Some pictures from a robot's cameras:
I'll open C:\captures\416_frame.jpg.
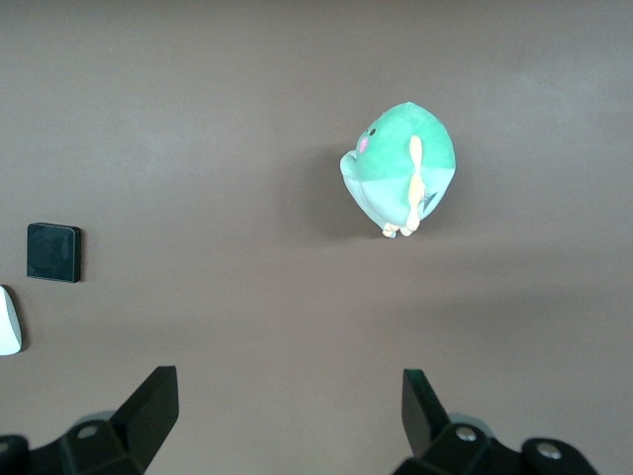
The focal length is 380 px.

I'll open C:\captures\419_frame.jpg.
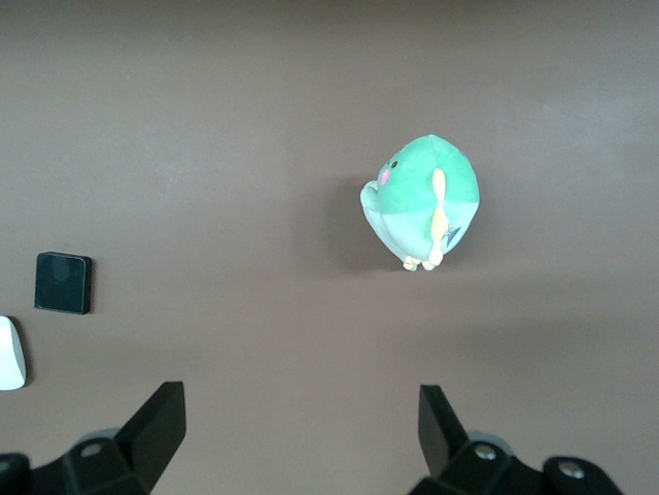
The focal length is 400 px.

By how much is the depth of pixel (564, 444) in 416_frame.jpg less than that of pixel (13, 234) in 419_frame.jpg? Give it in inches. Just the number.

18.9

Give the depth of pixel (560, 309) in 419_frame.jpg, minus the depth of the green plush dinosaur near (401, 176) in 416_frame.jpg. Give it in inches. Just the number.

7.4

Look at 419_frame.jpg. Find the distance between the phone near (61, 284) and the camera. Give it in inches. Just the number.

22.5

